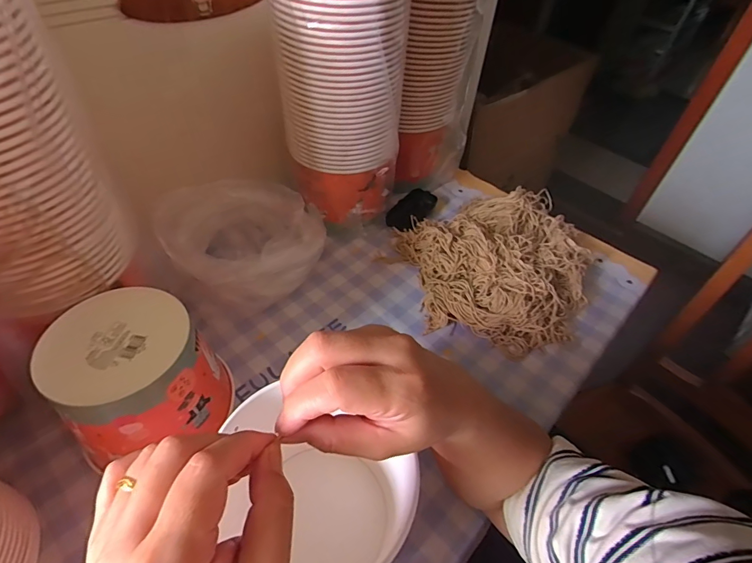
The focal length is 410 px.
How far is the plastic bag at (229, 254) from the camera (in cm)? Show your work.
Endpoints: (154, 231), (326, 231)
Actual size ≈ 24.3 cm
Size in the image = 326 - 154 = 172 px
Distance from the camera = focal length * actual size / size in the image = 410 * 24.3 / 172 = 57.9 cm
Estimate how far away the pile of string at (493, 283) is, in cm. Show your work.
Endpoints: (423, 312), (589, 251)
Actual size ≈ 26.5 cm
Size in the image = sqrt((589 - 423)^2 + (312 - 251)^2) = 177 px
Distance from the camera = focal length * actual size / size in the image = 410 * 26.5 / 177 = 61.4 cm
